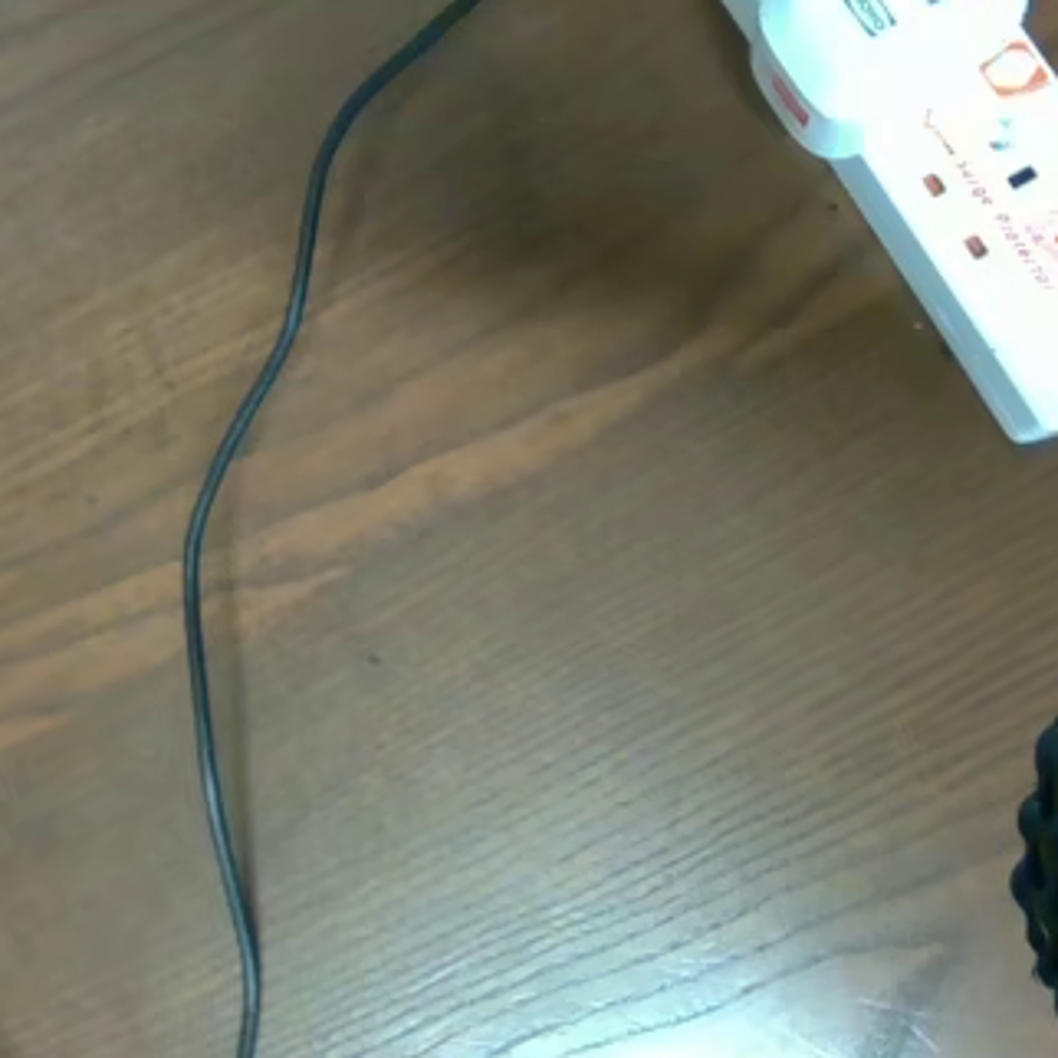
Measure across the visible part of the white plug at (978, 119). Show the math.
Actual size ≈ 6.6 cm
Endpoints: (853, 191), (1055, 75)
Size in pixels = sqrt((1055 - 853)^2 + (191 - 75)^2) = 233 px
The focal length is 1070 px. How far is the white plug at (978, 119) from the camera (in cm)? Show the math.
Depth = focal length * actual size / size in pixels = 1070 * 6.6 / 233 = 30.3 cm
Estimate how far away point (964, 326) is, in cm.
31.4
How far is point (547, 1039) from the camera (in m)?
0.318
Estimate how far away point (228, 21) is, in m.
0.381
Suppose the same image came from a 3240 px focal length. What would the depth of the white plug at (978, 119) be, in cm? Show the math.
Depth = focal length * actual size / size in pixels = 3240 * 6.6 / 233 = 91.8 cm
